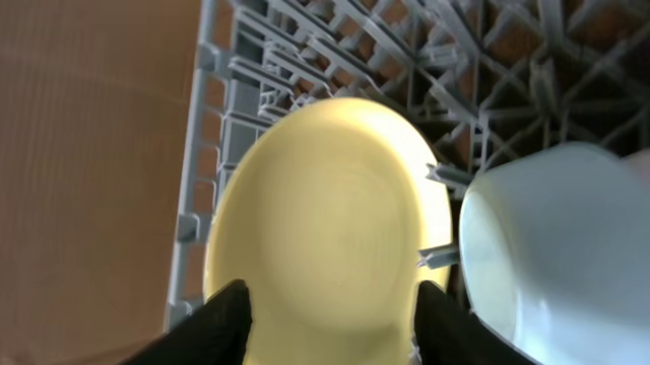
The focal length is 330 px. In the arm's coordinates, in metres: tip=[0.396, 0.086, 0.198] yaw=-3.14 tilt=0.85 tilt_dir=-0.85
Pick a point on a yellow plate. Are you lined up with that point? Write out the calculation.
Yellow plate: at (332, 209)
Where the gripper would land if lowered straight down: (458, 264)
Gap right in the picture ≈ -0.063 m
Gap up in the picture ≈ 0.033 m
Picture right, in the arm's axes = (cos(yaw), sin(yaw)) = (cos(-3.14), sin(-3.14)) = (-1.000, -0.002)
Picture up, in the arm's axes = (-sin(yaw), cos(yaw)) = (0.002, -1.000)
Move = gap right × picture right + gap up × picture up = -0.063 × (-1.000, -0.002) + 0.033 × (0.002, -1.000) = (0.063, -0.033) m
Goal = tip + move = (0.396, 0.086) + (0.063, -0.033) = (0.459, 0.053) m
Distance to move = √(0.063² + (-0.033)²) = 0.071 m
Lined up (within 0.02 m)? 0.071 ≥ 0.02, so no
